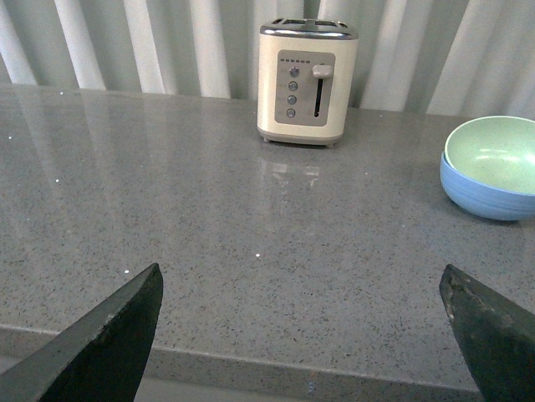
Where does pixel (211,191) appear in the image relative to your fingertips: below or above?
above

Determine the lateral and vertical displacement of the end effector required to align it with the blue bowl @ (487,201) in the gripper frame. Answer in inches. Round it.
9 to the right, then 4 down

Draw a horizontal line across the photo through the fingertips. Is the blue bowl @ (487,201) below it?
no

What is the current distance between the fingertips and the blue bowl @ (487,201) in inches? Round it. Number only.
14

